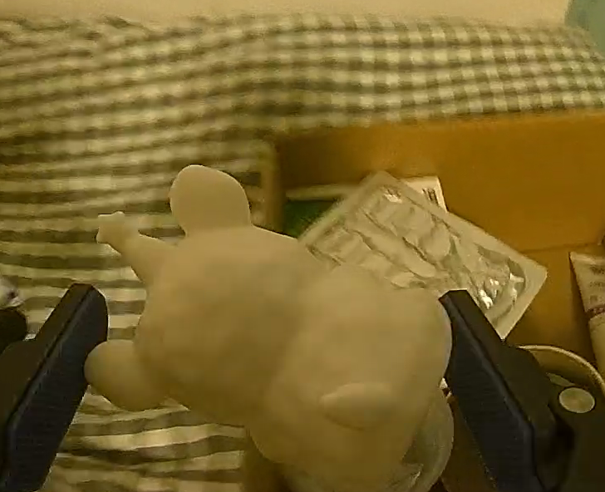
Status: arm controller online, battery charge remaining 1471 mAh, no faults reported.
Query: Pixel 300,209 from the white plush toy at 288,347, distance?
Result: Around 5.5 inches.
Query: So how far away from us is pixel 31,298 in this picture?
Result: Around 11.7 inches.
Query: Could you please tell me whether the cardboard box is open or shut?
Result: The cardboard box is open.
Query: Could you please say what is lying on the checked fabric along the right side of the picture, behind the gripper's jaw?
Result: It is a brown cardboard box with various items inside.
Query: distance camera pixel 10,446
Result: Around 2.6 inches.
Query: Depth to the white plush toy at 288,347, please.
Result: Around 3.8 inches.
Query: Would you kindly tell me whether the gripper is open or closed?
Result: It is open, with its jaws wide apart.
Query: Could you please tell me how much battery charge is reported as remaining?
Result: The reported remaining battery charge is 1471 mAh.
